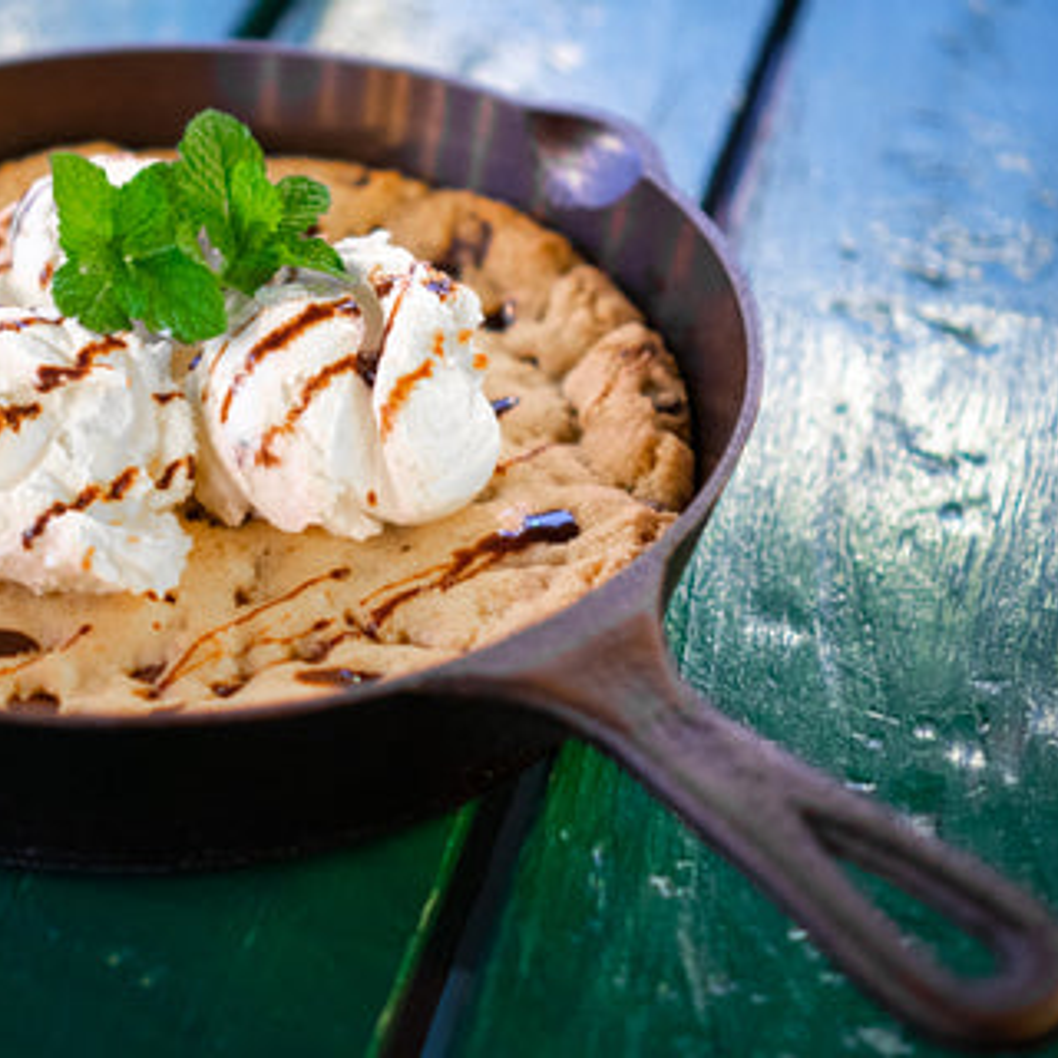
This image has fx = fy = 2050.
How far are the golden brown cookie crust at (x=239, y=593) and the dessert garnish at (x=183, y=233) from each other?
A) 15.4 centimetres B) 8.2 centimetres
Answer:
B)
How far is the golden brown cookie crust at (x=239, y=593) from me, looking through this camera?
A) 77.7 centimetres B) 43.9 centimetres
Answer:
B)
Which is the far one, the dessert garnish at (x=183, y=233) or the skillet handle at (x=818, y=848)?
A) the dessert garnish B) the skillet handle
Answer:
A)
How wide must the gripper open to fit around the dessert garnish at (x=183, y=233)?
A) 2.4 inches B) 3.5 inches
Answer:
A)
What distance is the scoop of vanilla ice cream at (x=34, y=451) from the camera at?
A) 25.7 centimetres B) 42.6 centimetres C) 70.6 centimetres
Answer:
B)
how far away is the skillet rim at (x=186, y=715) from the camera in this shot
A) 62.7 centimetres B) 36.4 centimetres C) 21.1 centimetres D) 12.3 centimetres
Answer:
B)
